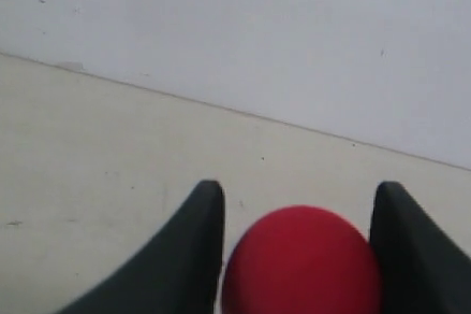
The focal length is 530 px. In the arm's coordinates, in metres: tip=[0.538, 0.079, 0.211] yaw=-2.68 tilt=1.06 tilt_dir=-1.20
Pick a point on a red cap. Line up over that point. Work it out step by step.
Red cap: pixel (302, 279)
Where the gripper would land: (303, 221)
Gap right in the picture: about -0.003 m
Gap up in the picture: about -0.019 m
Picture right, in the arm's axes = (cos(yaw), sin(yaw)) = (cos(-2.68), sin(-2.68)) = (-0.895, -0.445)
Picture up, in the arm's axes = (-sin(yaw), cos(yaw)) = (0.445, -0.895)
Move = gap right * picture right + gap up * picture up = -0.003 * (-0.895, -0.445) + (-0.019) * (0.445, -0.895) = (-0.006, 0.018) m
Target = tip + move = (0.538, 0.079) + (-0.006, 0.018) = (0.532, 0.097) m
Distance to move = sqrt((-0.006)^2 + 0.018^2) = 0.019 m
Lined up before the move (within 0.02 m)? 0.019 < 0.02, so yes
